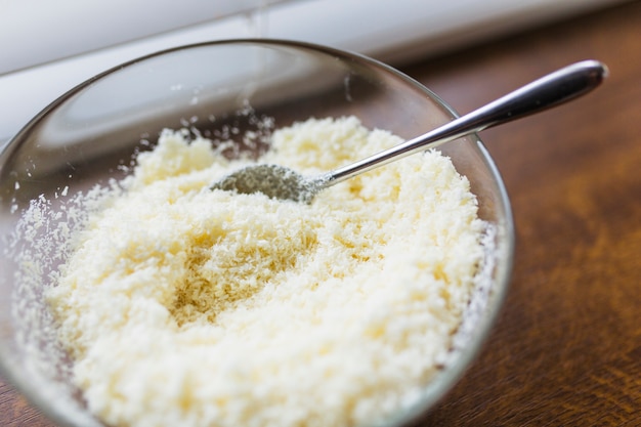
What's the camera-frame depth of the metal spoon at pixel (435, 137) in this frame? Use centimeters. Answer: Approximately 32.6 centimeters.
